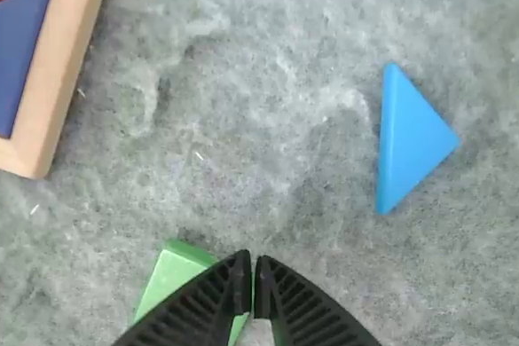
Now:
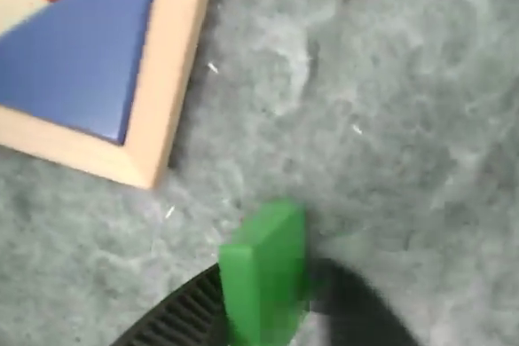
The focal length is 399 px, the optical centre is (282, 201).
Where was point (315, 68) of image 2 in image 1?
[165, 102]
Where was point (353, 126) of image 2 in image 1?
[196, 152]
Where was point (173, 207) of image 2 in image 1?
[38, 205]
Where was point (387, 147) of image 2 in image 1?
[223, 172]
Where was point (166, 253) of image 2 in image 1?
[28, 245]
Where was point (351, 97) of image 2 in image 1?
[195, 128]
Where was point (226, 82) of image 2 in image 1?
[92, 106]
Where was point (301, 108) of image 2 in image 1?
[153, 133]
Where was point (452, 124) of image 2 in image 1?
[274, 159]
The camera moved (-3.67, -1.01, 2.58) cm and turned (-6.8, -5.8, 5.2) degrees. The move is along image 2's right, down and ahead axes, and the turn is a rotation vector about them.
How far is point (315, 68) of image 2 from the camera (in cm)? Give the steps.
In image 1: (165, 102)
Lens distortion: small
Without the rotation = (165, 102) rotated by (6.8, 5.8, -5.2) degrees = (194, 63)
Parallax in x = 194 - 315 = -121 px
Pixels from centre = 194 - 282 = -88 px
Depth = (focal length × move right - pixels from centre × move ahead) / parallax = (399 × (-3.67) - (-88) × 2.58) / (-121) = (-1464.33 - (-227.04)) / (-121) = -1237.29 / (-121) = 10.2 cm
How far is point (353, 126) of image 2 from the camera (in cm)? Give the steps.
In image 1: (196, 152)
Lens distortion: small
Without the rotation = (196, 152) rotated by (6.8, 5.8, -5.2) degrees = (230, 111)
Parallax in x = 230 - 353 = -123 px
Pixels from centre = 230 - 282 = -52 px
Depth = (focal length × move right - pixels from centre × move ahead) / parallax = (399 × (-3.67) - (-52) × 2.58) / (-123) = (-1464.33 - (-134.16)) / (-123) = -1330.17 / (-123) = 10.8 cm
